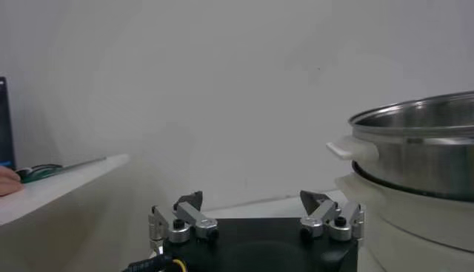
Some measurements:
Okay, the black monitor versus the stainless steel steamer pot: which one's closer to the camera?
The stainless steel steamer pot
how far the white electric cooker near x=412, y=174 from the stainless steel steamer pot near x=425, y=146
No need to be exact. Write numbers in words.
Three centimetres
